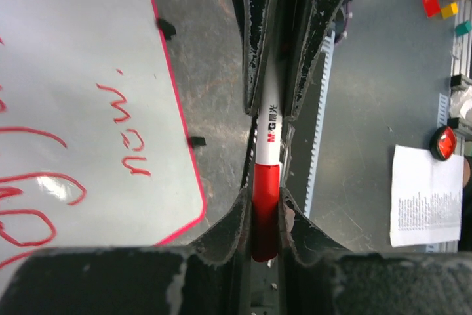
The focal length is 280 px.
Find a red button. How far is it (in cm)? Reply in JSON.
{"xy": [446, 142], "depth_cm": 66.9}
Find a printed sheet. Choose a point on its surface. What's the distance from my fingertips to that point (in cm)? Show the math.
Where the fingertips would meet: at (264, 194), depth ~ 14.9 cm
Printed sheet: at (427, 195), depth ~ 65.1 cm
Ahead = object depth - fingertip depth = 65.1 - 14.9 = 50.2 cm
Right of the fingertips ~ 37.0 cm
Down from the fingertips ~ 6.8 cm
Total distance = sqrt(ahead**2 + right**2 + down**2) = sqrt(50.2**2 + 37.0**2 + 6.8**2) = 62.7 cm
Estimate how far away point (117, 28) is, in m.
0.297
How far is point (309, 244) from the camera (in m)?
0.077
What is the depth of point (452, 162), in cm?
70.4
